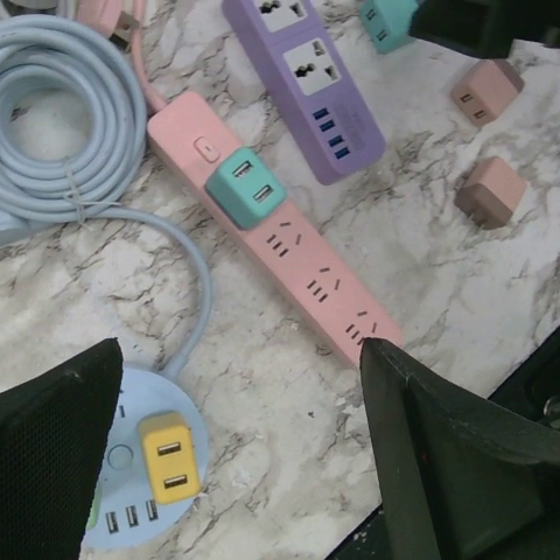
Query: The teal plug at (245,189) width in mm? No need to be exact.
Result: 40
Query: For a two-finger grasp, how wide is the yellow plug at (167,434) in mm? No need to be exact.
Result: 26
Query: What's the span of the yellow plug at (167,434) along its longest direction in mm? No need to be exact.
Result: 48
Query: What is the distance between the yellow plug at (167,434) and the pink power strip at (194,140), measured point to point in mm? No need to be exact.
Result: 184
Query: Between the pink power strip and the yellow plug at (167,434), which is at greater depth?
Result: pink power strip
